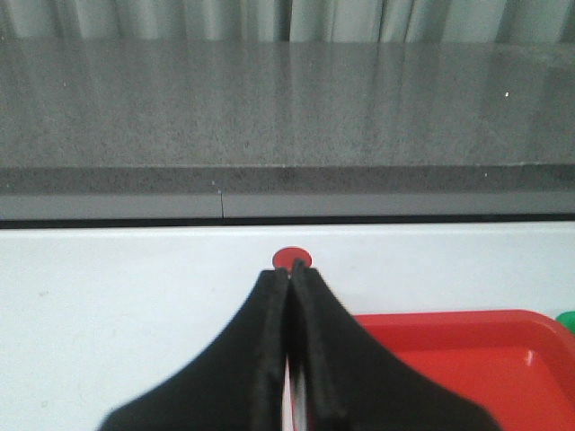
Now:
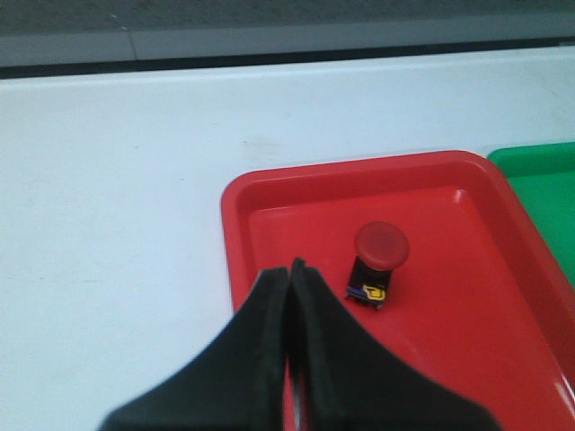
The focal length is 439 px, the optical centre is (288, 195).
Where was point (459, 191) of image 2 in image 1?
[531, 353]
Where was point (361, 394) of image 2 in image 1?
on the gripper
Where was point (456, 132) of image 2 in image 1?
[522, 294]
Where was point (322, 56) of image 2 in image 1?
[385, 220]
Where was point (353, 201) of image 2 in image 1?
[422, 356]
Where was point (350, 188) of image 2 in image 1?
[419, 341]
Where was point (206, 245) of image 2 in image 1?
hidden
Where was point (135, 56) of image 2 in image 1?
[222, 214]
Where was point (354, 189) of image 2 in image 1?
[422, 343]
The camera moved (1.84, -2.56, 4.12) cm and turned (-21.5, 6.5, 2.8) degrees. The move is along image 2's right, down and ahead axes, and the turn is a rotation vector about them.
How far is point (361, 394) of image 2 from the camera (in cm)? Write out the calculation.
Match in image 1: it moves with the camera, so can't triangulate
Depth ≈ 6.3 cm
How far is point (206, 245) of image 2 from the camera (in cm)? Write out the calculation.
Match in image 1: hidden, so can't triangulate
Depth ≈ 38.5 cm
